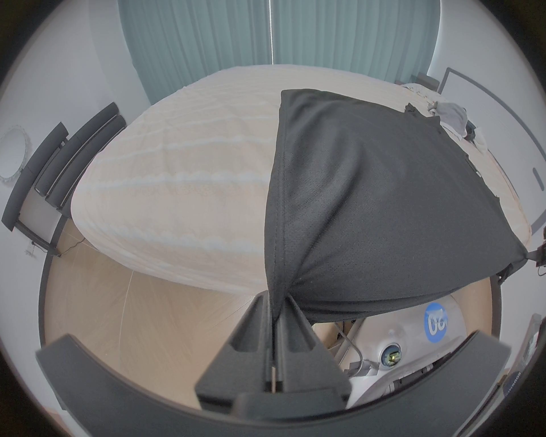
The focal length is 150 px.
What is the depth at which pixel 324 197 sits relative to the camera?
0.135 meters

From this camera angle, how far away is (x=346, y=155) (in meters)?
0.160

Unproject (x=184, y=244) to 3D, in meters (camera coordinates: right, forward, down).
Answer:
(-0.093, 0.141, 0.027)

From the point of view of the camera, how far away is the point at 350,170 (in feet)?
0.486

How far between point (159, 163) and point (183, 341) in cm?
60.3

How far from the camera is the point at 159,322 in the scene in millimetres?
421

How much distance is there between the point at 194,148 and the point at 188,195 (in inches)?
3.52

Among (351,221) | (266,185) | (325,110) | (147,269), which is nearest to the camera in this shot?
(351,221)

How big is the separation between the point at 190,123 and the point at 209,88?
36.2 centimetres

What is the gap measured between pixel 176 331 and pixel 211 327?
0.156 m

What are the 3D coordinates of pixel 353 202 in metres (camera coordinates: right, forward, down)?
(0.079, 0.135, -0.016)

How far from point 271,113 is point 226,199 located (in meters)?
0.205

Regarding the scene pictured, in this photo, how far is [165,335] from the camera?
399mm

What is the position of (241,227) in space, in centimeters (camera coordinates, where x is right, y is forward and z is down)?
(-2.9, 13.3, 0.8)

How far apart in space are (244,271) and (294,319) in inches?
4.30

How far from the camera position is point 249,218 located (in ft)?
0.440

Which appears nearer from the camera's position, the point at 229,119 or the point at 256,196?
the point at 256,196

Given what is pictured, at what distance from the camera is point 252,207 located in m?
0.137

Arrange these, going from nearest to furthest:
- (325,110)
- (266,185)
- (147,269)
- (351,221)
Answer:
(351,221) → (266,185) → (325,110) → (147,269)

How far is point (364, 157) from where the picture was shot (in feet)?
0.530

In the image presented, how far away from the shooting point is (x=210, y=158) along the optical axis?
173 mm

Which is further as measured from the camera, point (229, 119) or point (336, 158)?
point (229, 119)

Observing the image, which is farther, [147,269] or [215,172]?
[147,269]
